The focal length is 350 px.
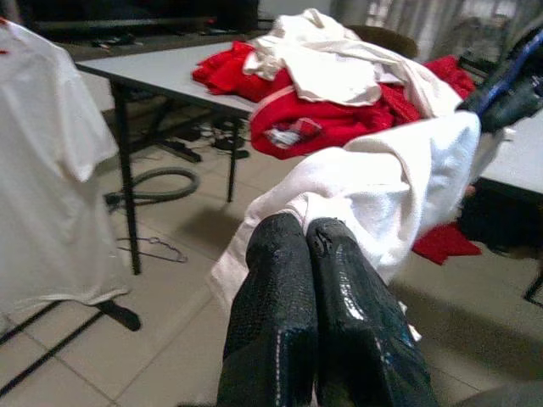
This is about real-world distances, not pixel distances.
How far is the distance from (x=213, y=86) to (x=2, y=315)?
877 millimetres

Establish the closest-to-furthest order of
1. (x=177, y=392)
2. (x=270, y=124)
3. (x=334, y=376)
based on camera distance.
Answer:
(x=334, y=376)
(x=270, y=124)
(x=177, y=392)

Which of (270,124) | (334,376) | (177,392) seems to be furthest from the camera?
(177,392)

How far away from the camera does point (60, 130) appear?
0.694 meters

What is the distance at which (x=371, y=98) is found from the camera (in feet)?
2.118

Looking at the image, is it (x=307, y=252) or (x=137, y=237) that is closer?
(x=307, y=252)

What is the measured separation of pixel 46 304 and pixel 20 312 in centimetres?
6.3

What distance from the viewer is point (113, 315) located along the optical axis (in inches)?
40.30

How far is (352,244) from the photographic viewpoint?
78mm

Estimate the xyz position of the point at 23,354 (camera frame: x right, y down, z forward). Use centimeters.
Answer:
(-67.2, 40.1, 91.2)

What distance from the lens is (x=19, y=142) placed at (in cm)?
71.6

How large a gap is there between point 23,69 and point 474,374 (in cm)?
137.3

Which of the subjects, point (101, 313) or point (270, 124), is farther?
point (101, 313)

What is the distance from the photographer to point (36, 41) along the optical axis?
0.625m

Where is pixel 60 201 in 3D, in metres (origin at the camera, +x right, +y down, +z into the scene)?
(-0.516, -0.006, 0.820)

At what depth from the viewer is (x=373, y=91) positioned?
642mm

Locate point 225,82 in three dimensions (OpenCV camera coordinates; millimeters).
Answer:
(-106, -253, 718)

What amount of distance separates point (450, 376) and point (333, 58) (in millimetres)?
957

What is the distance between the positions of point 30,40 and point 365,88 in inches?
24.33

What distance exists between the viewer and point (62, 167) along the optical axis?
2.457 feet

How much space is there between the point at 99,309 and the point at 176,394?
0.360 m

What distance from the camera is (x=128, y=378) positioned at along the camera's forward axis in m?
0.899

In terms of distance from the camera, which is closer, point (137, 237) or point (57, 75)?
point (57, 75)
